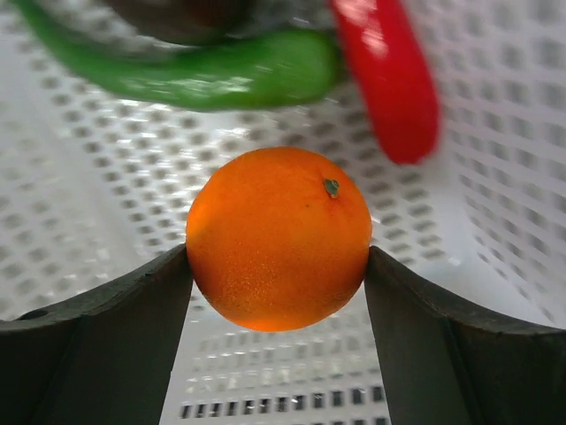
breadth of the orange ... 70 millimeters
depth of the orange ... 119 millimeters
